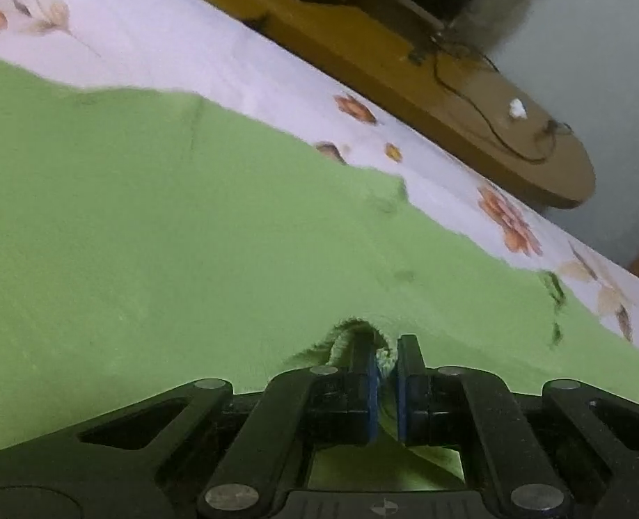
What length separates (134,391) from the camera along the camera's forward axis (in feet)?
0.50

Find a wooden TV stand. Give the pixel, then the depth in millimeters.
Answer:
[316, 20], 649 millimeters

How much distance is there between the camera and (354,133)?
0.33 m

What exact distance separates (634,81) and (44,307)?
125.6 cm

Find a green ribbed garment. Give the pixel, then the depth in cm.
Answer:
(72, 187), 18.1 cm

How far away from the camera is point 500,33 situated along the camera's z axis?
990 mm

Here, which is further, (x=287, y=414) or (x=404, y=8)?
(x=404, y=8)

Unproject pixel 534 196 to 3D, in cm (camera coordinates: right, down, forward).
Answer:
(33.3, -9.6, 76.4)

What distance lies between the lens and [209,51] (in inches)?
11.49

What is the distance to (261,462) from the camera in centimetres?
7.2

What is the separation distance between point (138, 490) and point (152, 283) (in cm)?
12.4

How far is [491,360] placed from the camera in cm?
26.6

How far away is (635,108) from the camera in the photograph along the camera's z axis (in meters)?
1.06

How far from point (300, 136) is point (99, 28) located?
131 millimetres

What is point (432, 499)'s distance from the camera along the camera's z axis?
62mm

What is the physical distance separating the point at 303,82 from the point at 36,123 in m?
0.20

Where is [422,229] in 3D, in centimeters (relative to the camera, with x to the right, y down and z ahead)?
(6.0, -1.8, 30.2)

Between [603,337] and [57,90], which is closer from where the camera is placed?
[57,90]
